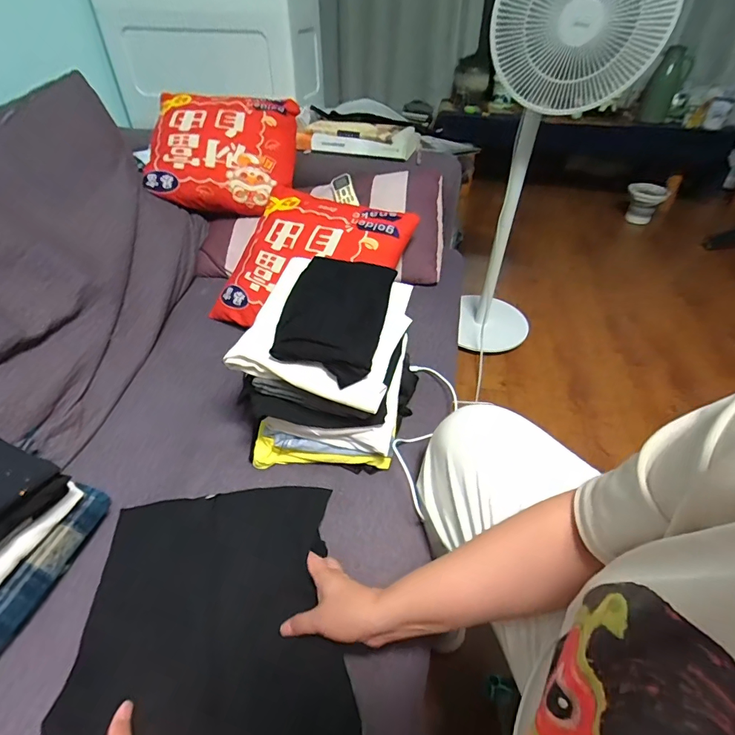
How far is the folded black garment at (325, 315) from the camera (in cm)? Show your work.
Edge pixels: (377, 265), (340, 388)
Physical size ≈ 20.1 cm
Size in pixels = √((377 − 340)² + (388 − 265)²) = 128 px
Focal length ≈ 430 px
Depth = focal length × physical size / size in pixels = 430 × 20.1 / 128 = 67.5 cm
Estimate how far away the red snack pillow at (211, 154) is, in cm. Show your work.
Edge pixels: (143, 168), (294, 168)
Physical size ≈ 37.5 cm
Size in pixels = 294 − 143 = 151 px
Depth = focal length × physical size / size in pixels = 430 × 37.5 / 151 = 106.8 cm
